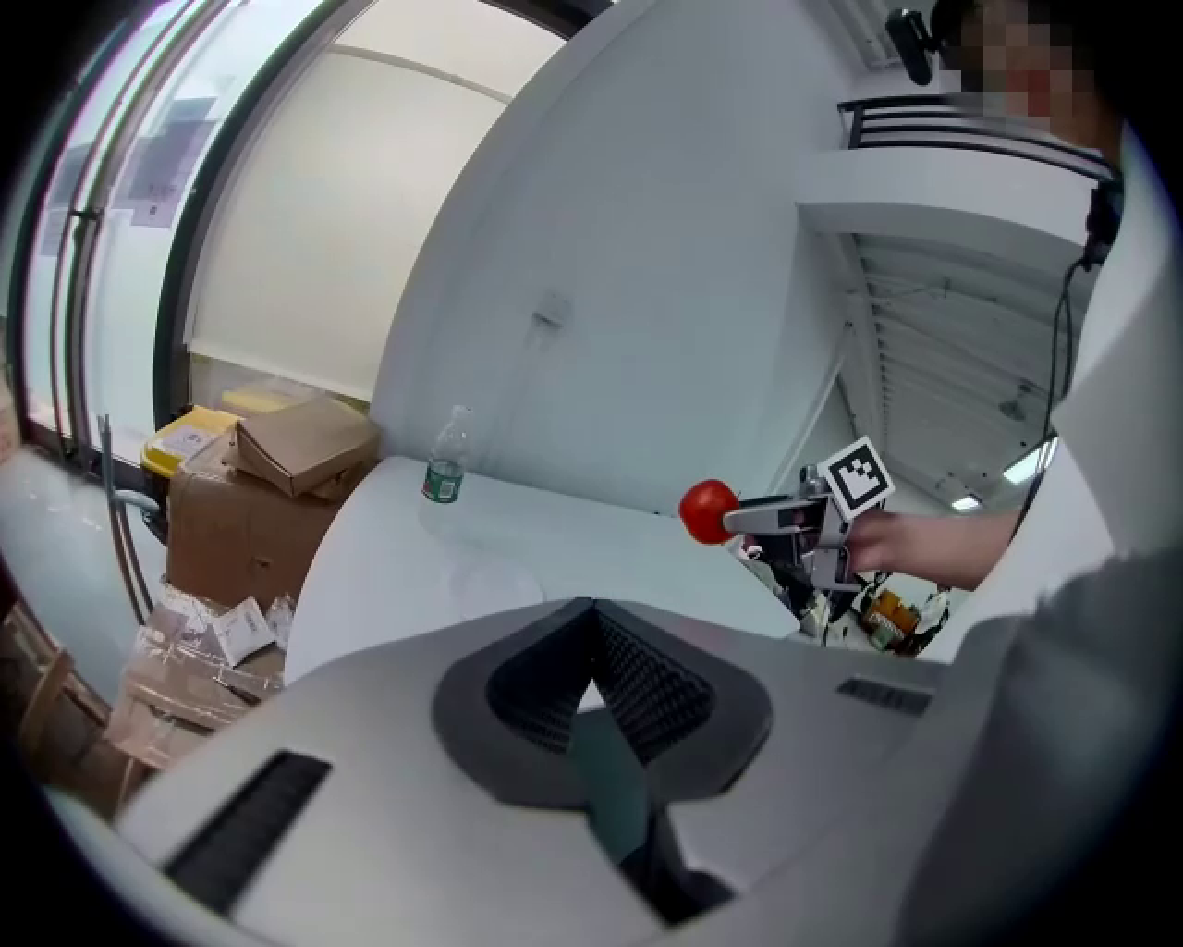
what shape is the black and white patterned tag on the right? square, with a blocky pattern
Find the depth of the apple near (707,511). approx. 31.0 cm
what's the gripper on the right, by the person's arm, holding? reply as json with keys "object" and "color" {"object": "round fruit, like a tomato or apple", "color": "red"}
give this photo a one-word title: workshop
